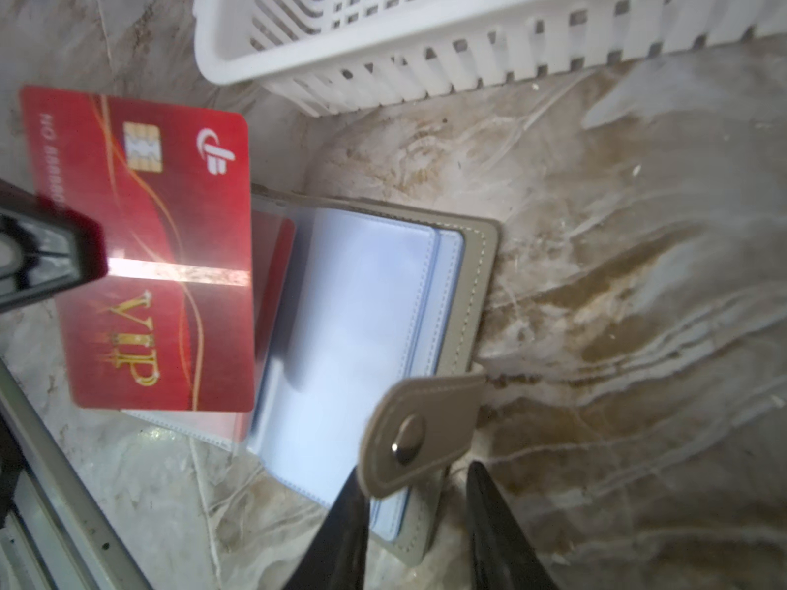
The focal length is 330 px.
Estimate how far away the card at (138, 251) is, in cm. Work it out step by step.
Physical span ~ 8.3 cm
Edge pixels: (135, 100), (142, 409)
Span in pixels = sqrt((142 - 135)**2 + (409 - 100)**2) = 309 px
Distance from the camera = focal length * physical span / span in pixels = 330 * 8.3 / 309 = 8.9 cm
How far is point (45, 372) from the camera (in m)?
0.227
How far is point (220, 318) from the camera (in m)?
0.100
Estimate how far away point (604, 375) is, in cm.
9.2
